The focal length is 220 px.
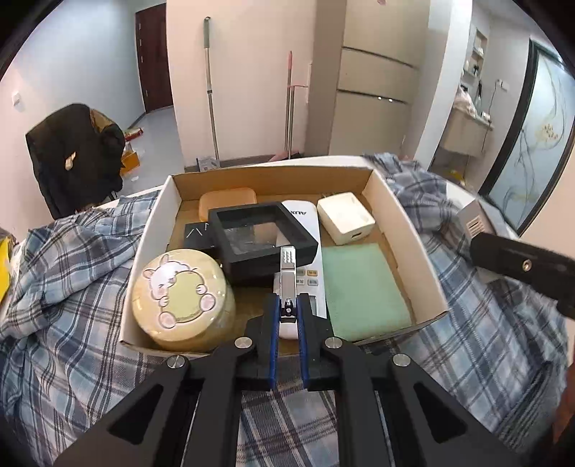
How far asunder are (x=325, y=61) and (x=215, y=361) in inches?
55.07

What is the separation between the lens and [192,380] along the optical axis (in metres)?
0.061

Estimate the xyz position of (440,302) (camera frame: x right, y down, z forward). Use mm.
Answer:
(121, 47, 140)

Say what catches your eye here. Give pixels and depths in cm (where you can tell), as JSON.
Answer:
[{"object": "wall", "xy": [212, 90], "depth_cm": 111.1}, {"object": "black frame case", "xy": [262, 234], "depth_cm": 16.9}, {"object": "white adapter", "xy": [345, 217], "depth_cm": 21.2}, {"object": "open cardboard box", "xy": [410, 230], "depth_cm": 18.4}, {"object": "white remote", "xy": [312, 290]}, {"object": "tan case", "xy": [228, 201]}]

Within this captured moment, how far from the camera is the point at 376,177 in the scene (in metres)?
0.233

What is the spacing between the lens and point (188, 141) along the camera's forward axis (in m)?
1.361

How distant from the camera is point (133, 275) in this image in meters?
0.135

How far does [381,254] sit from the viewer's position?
0.679 ft

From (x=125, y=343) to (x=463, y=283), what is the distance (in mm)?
320

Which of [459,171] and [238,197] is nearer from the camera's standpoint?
[238,197]

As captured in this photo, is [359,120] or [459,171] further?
[459,171]

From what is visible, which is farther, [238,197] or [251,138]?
[251,138]

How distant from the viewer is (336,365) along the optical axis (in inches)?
2.74

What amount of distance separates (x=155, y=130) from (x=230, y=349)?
3.201 metres

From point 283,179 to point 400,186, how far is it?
0.543 feet

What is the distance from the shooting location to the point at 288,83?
1.040 m

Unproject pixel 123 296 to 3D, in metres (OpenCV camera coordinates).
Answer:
(-0.156, 0.052, 0.164)

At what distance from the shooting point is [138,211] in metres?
0.230
